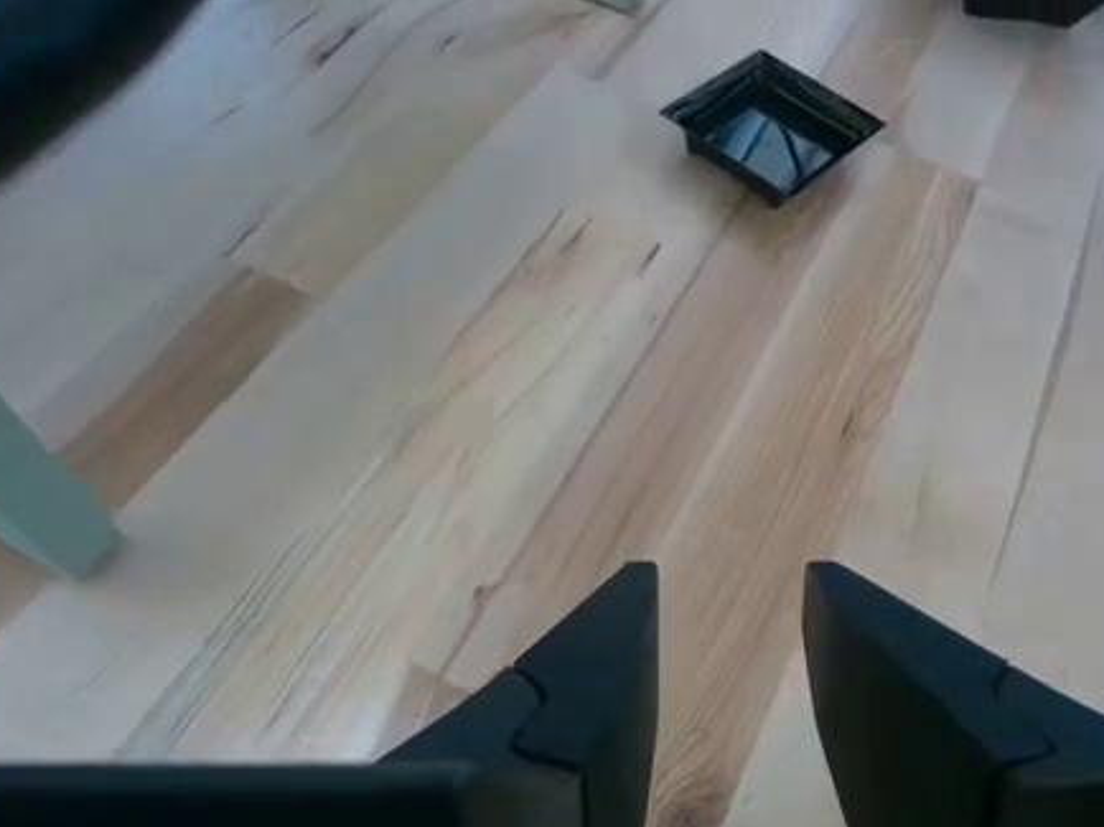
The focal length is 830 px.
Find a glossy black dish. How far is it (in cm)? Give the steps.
Pixel: (766, 123)
Opposite edges: (705, 83), (832, 166)
Size in the image = √((832 − 705)² + (166 − 83)²) = 152 px
True size ≈ 6.0 cm
Distance from the camera = focal length × true size ÷ size in the image = 830 × 6.0 ÷ 152 = 32.8 cm
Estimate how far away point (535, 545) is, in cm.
22.2
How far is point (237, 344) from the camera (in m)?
0.247
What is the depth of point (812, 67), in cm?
35.2
